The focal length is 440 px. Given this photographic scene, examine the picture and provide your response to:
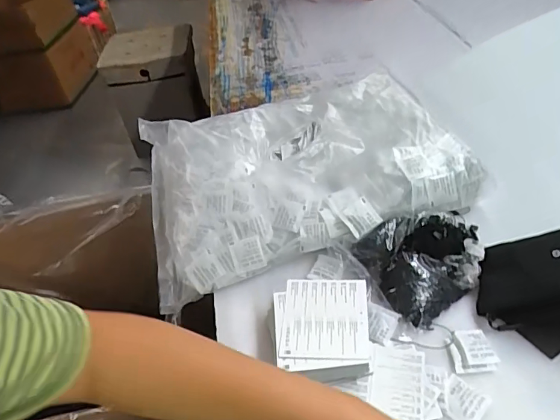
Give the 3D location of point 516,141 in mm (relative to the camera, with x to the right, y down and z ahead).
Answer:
(540, -156, 1004)

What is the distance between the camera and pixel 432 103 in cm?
102.6

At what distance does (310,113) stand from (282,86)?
1.040ft

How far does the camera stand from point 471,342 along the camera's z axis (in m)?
0.465

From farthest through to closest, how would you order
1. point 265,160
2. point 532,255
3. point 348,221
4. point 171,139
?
1. point 171,139
2. point 265,160
3. point 348,221
4. point 532,255

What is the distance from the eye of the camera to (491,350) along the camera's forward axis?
0.461 m

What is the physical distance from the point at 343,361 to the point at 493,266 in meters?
0.220

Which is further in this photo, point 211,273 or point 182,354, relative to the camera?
point 211,273

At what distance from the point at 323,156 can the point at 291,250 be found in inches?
6.13

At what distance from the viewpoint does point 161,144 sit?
2.457 feet

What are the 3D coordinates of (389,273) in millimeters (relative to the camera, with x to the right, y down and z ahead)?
(128, 75, 517)

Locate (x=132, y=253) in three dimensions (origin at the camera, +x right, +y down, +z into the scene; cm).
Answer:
(-33.5, 9.9, 99.9)

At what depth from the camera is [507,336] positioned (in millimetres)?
475

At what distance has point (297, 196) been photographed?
576mm

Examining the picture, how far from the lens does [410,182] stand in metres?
0.586

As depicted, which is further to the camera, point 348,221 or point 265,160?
point 265,160

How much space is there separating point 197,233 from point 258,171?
125 millimetres

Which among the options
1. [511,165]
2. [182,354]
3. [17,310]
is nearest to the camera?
[17,310]

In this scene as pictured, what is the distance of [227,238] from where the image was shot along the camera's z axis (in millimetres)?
568

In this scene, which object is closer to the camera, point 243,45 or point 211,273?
point 211,273

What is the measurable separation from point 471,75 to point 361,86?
1.041 ft

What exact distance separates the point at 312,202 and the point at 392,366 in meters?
0.222

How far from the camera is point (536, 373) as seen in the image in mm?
443
